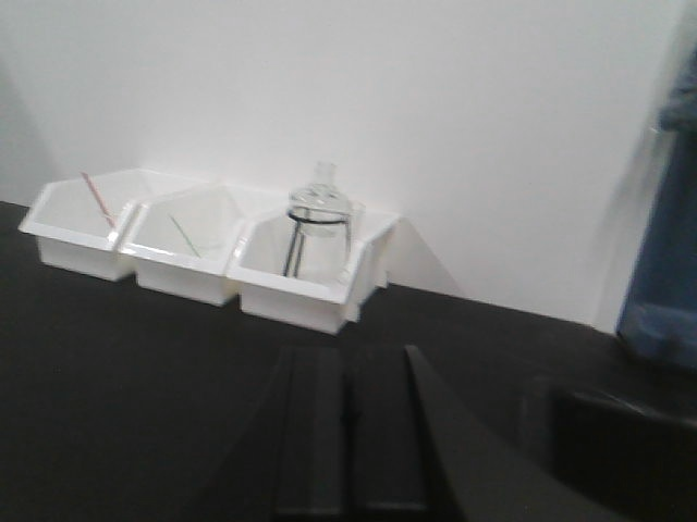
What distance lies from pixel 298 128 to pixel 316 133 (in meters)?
0.03

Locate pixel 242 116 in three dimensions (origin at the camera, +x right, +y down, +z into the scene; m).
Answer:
(-0.166, -0.201, 0.835)

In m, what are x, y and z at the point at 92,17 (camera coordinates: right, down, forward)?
(-0.418, -0.372, 0.878)

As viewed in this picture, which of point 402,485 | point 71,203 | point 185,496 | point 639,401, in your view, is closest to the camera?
point 402,485

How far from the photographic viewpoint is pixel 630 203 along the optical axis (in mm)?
686

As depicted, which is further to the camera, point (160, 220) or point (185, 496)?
point (160, 220)

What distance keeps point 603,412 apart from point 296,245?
387 millimetres

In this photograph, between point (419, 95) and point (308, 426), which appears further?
point (419, 95)

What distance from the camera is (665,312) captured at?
25.81 inches

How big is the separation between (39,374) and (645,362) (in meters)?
0.66

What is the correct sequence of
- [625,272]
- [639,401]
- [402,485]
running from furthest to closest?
1. [625,272]
2. [639,401]
3. [402,485]

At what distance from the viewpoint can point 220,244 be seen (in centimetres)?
83.8

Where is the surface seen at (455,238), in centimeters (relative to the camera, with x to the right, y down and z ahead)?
(15.3, -1.1, 77.4)

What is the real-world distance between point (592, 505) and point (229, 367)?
52.1 cm

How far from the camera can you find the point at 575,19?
0.66m

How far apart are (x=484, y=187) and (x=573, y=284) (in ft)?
0.58

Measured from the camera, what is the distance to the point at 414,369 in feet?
0.35

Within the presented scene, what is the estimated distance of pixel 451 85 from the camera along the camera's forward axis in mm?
725

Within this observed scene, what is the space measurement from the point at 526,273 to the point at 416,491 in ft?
2.36

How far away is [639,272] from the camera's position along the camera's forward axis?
67.6cm

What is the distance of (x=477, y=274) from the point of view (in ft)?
2.55

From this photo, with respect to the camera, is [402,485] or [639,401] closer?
[402,485]

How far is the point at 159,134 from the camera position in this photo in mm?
891
